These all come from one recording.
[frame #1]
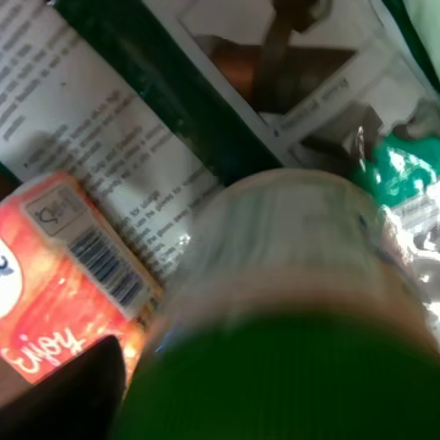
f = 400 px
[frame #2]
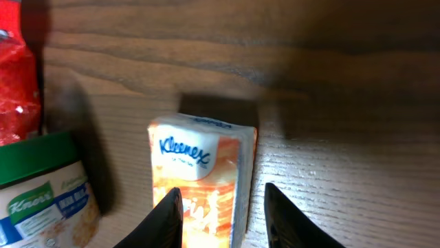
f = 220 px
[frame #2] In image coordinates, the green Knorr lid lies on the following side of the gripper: left.
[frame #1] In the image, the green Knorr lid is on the right.
